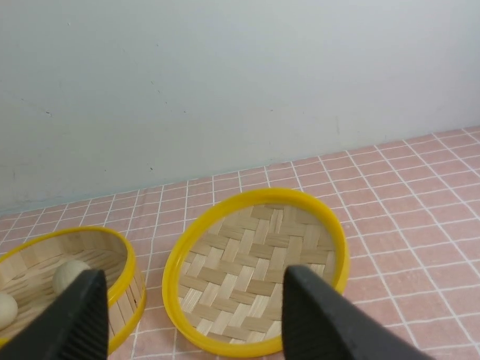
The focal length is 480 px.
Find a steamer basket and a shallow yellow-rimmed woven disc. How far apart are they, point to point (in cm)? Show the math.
Steamer basket: at (19, 274), depth ≈ 68.8 cm
Shallow yellow-rimmed woven disc: at (270, 230), depth ≈ 60.2 cm
Offset in the image plane ≈ 35.1 cm
Depth offset = 68.8 - 60.2 = 8.6 cm
Straight-line distance = √(offset in the image plane² + depth offset²) = √(35.1² + 8.6²) = 36.1 cm
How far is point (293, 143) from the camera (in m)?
0.852
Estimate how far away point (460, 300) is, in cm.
49.1
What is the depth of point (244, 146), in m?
0.861
